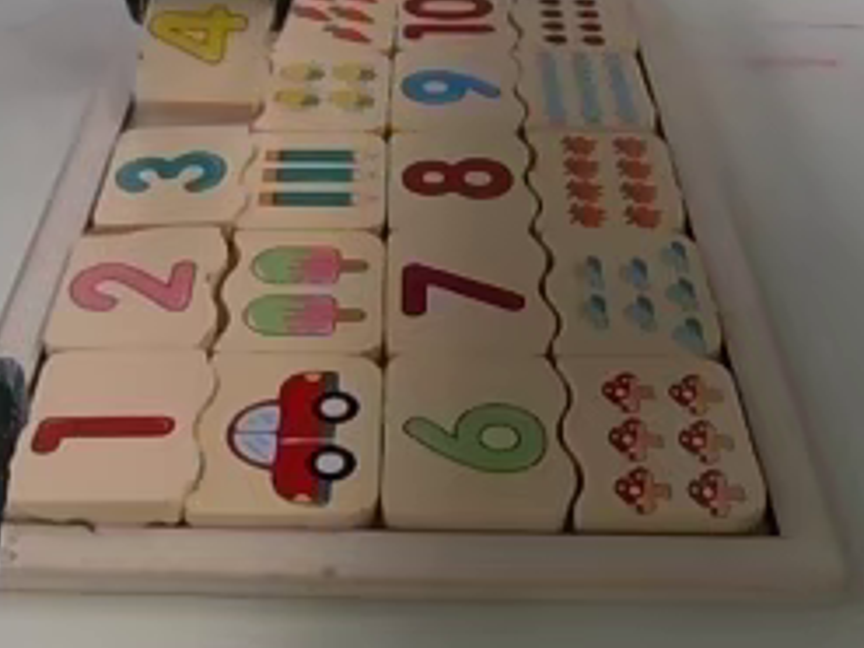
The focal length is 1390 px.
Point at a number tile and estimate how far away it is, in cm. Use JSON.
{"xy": [473, 450], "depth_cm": 20.7}
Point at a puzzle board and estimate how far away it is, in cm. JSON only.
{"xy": [386, 309], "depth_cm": 23.7}
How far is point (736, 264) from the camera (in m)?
0.253
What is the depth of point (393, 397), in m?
0.217
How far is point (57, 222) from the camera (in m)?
0.260
